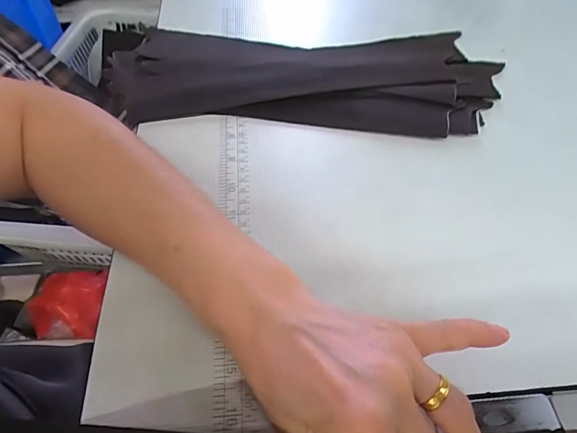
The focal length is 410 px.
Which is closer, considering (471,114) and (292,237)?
(292,237)

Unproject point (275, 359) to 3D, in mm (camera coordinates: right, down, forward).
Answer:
(-6, 63, 178)

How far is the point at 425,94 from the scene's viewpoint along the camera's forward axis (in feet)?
1.128

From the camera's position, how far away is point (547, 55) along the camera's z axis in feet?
1.370

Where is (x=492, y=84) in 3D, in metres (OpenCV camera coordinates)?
(0.188, -0.121, 0.375)

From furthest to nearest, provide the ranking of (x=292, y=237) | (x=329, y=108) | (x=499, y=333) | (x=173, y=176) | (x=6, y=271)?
1. (x=6, y=271)
2. (x=329, y=108)
3. (x=292, y=237)
4. (x=173, y=176)
5. (x=499, y=333)

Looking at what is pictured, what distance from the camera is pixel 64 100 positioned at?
0.254 metres

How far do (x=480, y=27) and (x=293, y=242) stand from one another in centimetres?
35.6

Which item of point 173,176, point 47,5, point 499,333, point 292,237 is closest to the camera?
point 499,333

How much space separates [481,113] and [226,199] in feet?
0.764

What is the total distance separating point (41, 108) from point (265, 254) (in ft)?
0.526

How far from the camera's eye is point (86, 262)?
486 millimetres

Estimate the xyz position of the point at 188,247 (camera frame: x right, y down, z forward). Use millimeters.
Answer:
(-51, 16, 210)

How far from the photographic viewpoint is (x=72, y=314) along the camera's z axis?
2.526 feet

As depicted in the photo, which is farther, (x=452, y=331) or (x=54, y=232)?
(x=54, y=232)

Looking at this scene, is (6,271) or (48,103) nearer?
(48,103)

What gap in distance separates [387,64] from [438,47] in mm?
81

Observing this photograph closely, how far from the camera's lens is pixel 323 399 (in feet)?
0.533

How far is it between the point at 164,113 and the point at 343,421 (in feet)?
0.892

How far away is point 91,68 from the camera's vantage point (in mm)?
664

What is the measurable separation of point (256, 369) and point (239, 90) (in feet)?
0.797

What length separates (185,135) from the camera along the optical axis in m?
0.329

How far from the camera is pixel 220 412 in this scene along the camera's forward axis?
0.682 ft
